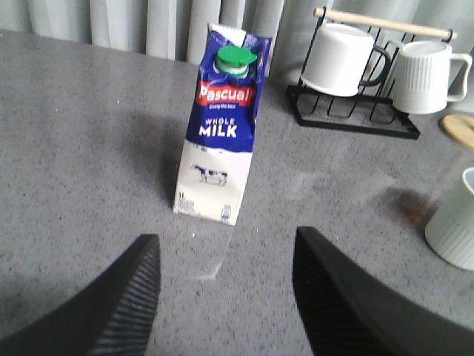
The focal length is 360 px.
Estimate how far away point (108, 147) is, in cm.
49.1
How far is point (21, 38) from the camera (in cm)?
68.9
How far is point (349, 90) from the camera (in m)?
0.58
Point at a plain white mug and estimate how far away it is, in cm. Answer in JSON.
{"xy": [424, 61], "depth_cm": 56.8}
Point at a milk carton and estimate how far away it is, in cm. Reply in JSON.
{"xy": [216, 157], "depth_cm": 35.7}
